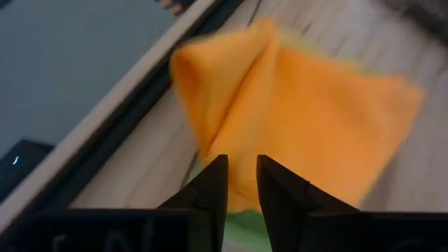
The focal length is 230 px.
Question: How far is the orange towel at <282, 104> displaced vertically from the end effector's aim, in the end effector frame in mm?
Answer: up: 11 mm

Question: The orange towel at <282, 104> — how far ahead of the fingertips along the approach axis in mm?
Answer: 82 mm

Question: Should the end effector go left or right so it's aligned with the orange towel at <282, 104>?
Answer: right

